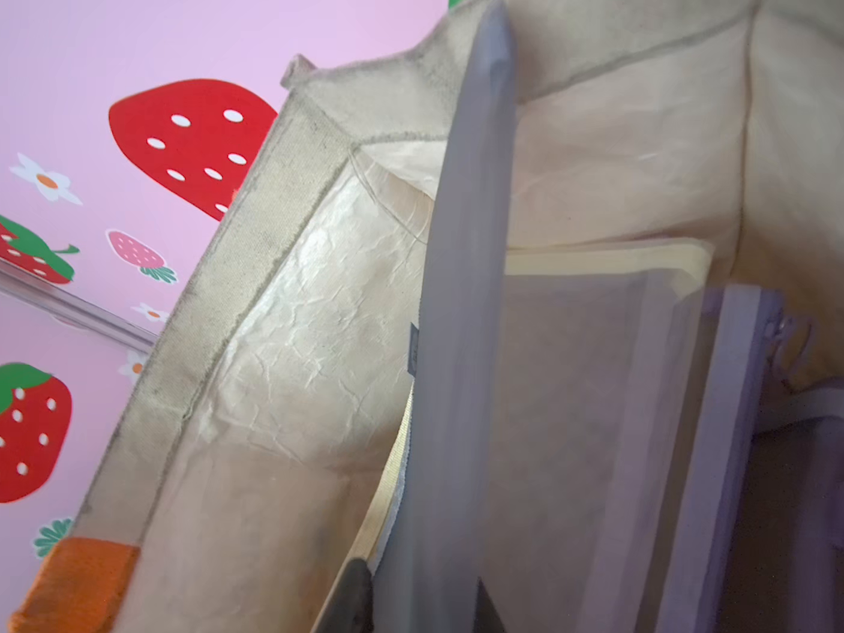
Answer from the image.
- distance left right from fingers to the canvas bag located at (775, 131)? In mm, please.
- 89mm right
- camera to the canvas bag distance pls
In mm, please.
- 98mm
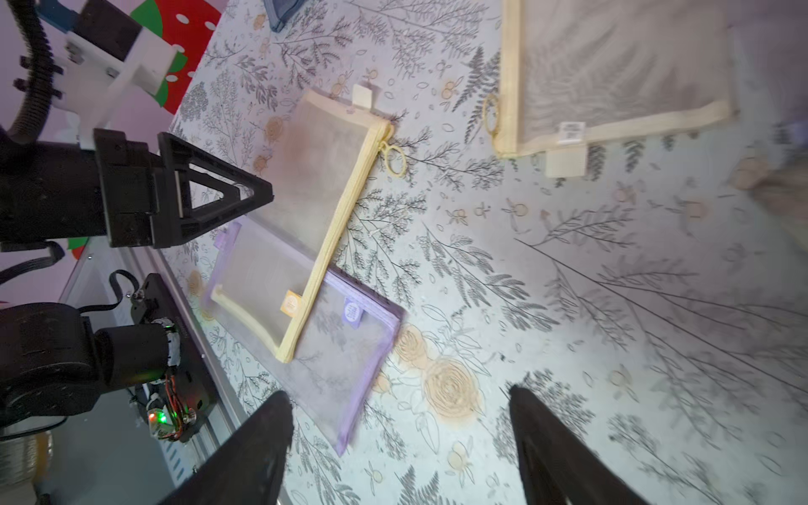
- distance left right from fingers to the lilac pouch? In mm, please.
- 65mm left
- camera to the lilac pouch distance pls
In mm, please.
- 249mm
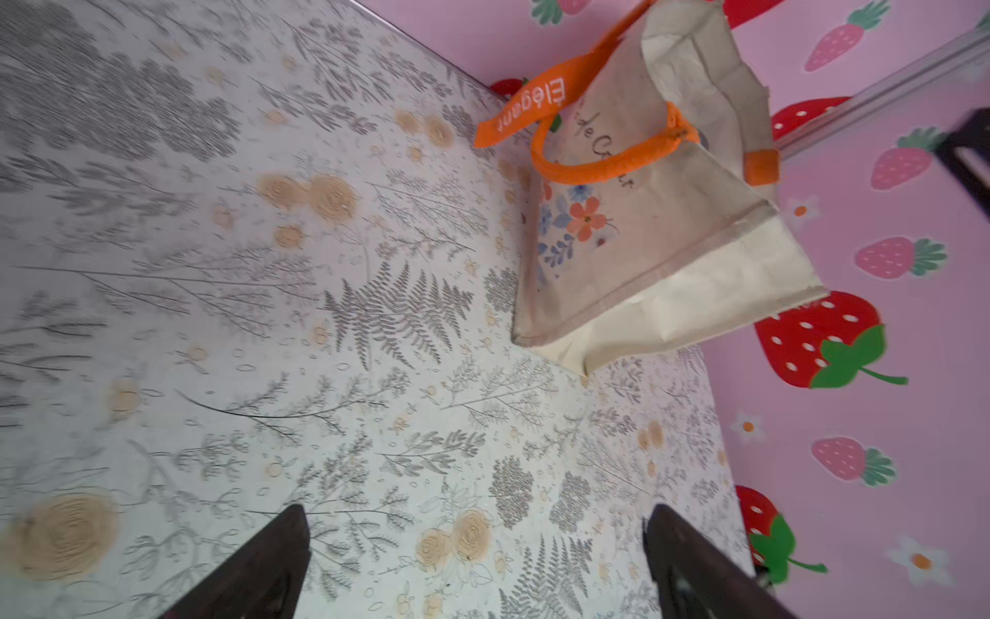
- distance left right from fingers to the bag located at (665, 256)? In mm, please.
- 151mm right
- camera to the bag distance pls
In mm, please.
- 287mm
